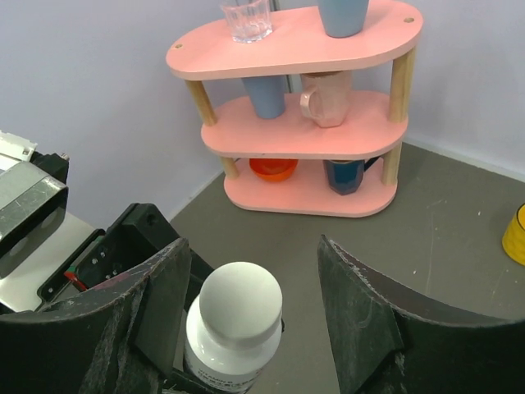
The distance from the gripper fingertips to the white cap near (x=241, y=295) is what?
0.025 m.

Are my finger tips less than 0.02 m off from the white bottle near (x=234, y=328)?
No.

